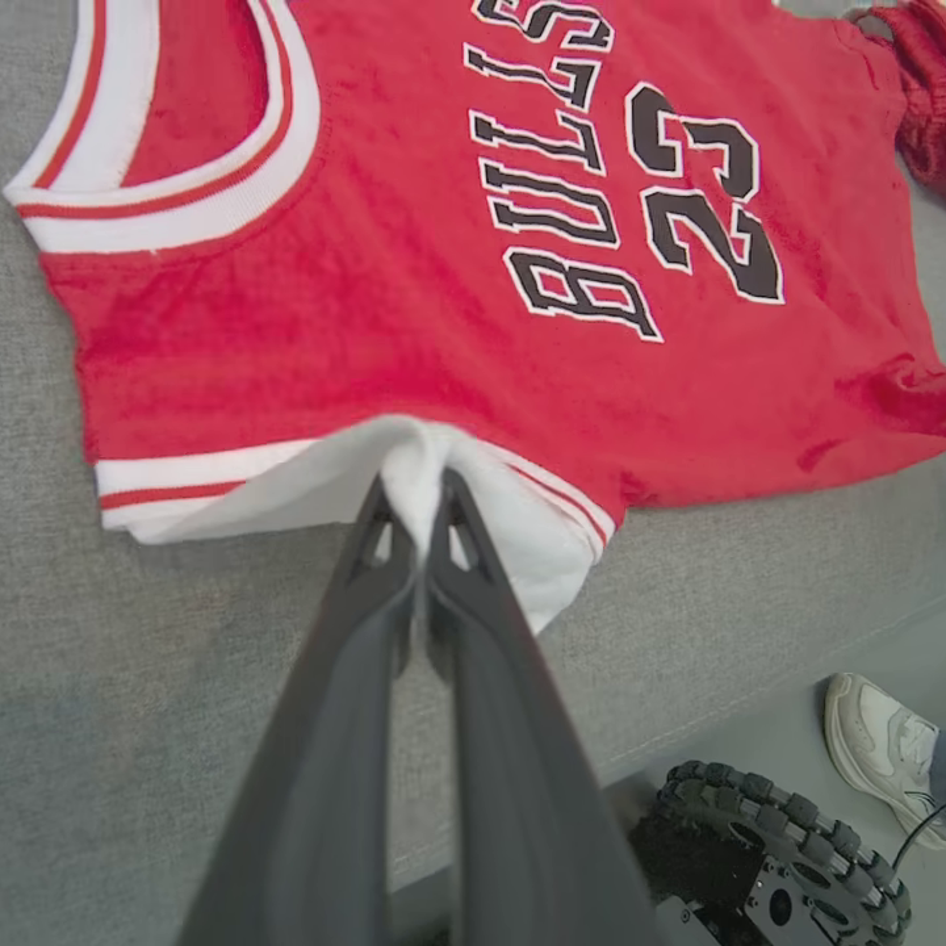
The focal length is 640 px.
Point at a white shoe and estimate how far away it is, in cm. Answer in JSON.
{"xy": [880, 737], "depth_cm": 68.1}
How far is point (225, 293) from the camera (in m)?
0.176
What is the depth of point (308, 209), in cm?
19.1
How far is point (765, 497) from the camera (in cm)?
26.4
